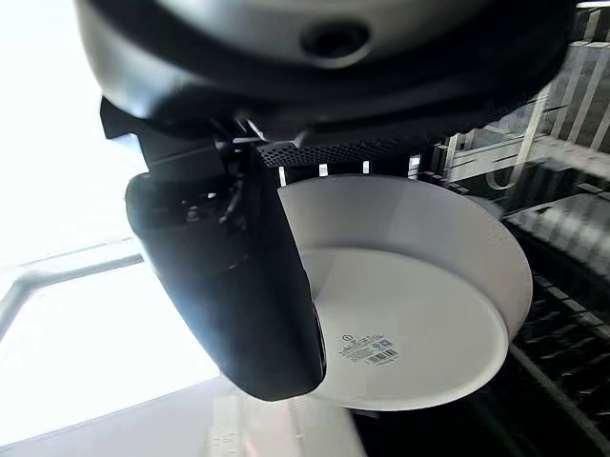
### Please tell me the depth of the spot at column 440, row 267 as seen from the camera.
~0.126 meters

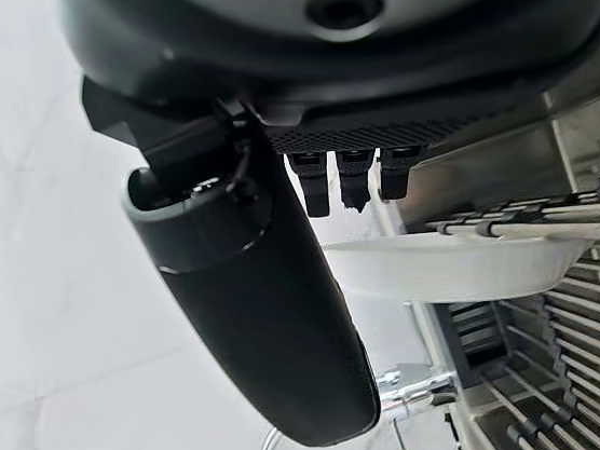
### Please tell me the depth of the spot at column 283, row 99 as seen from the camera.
~0.055 meters

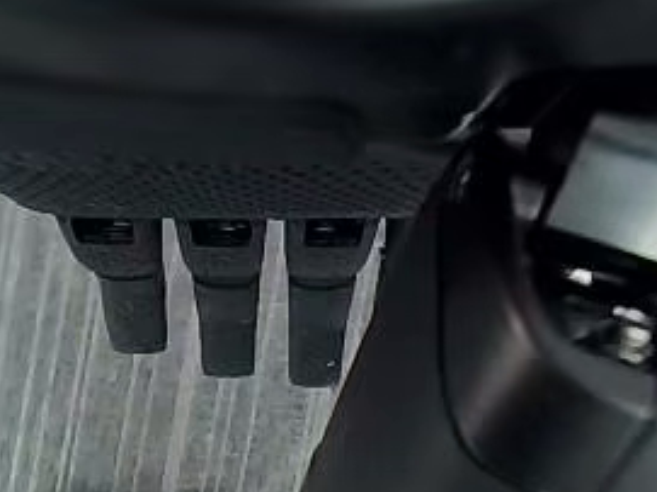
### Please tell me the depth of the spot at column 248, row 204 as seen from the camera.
~0.096 meters

